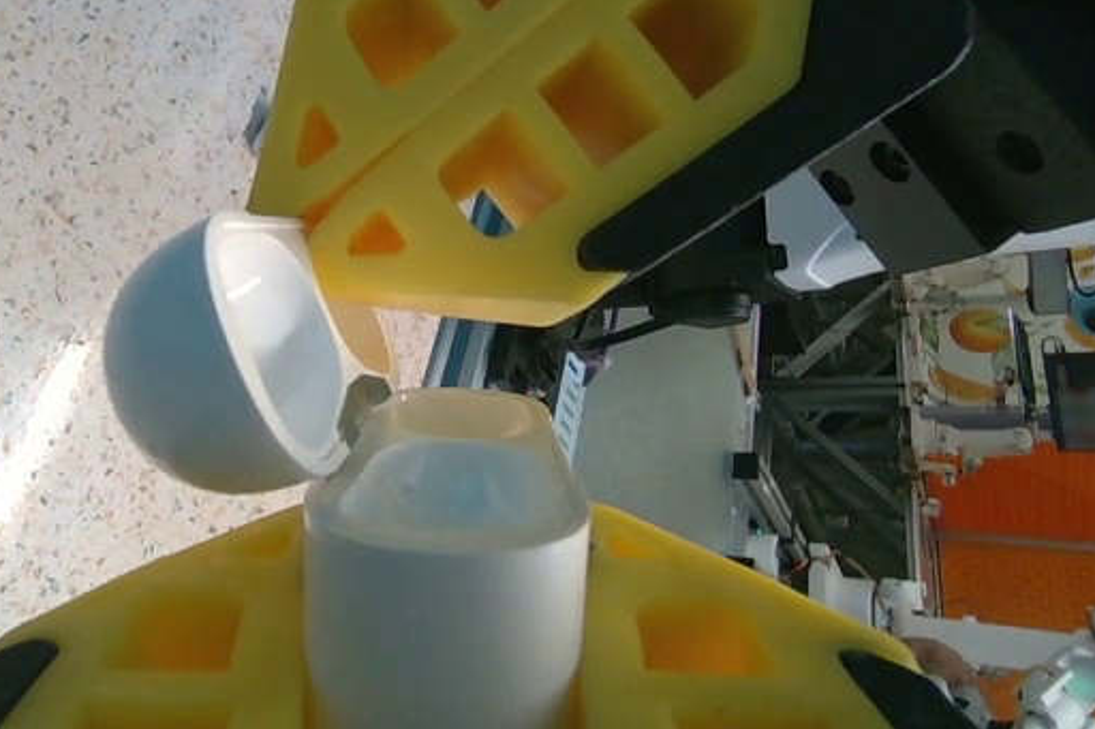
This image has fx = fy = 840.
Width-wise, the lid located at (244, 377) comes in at 2.3 cm.
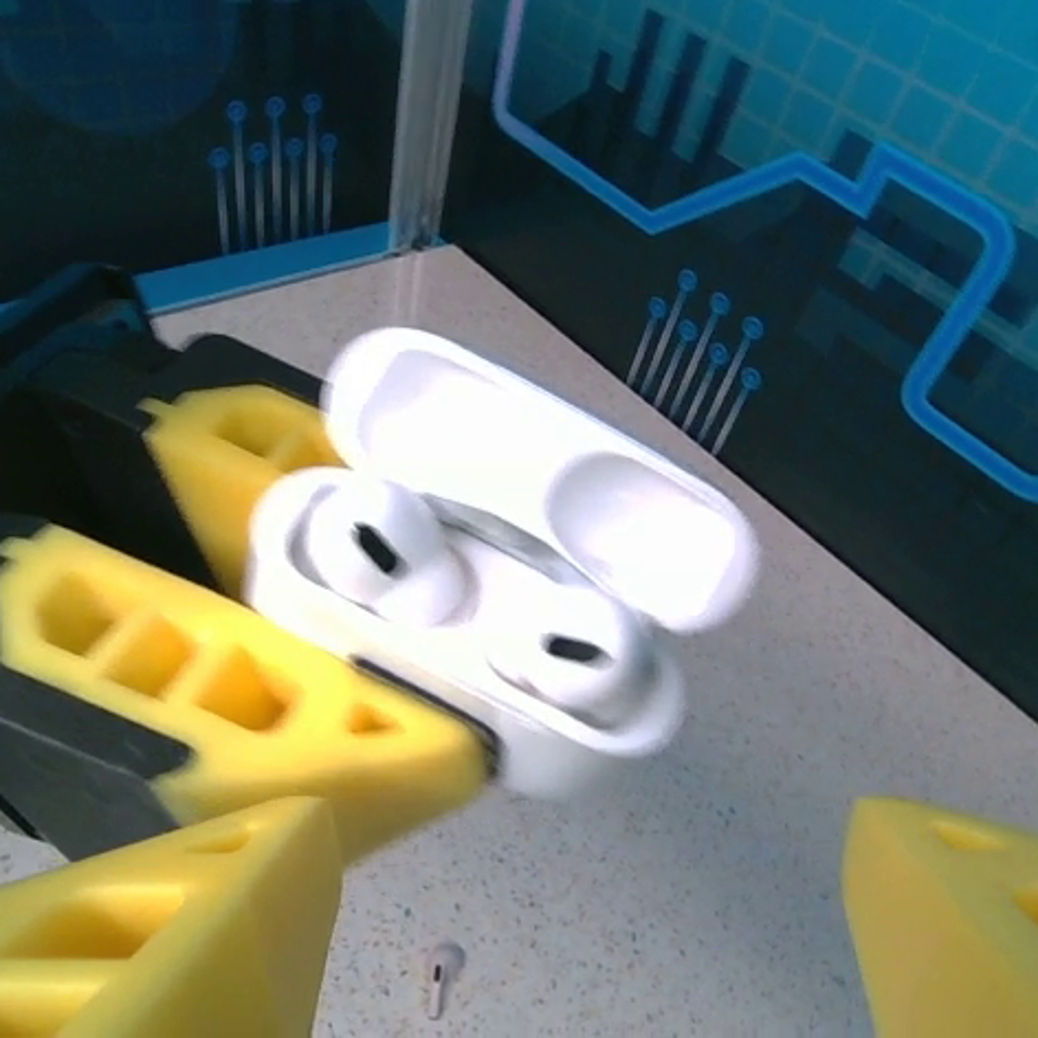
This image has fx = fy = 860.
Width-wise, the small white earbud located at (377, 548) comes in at 1.5 cm.
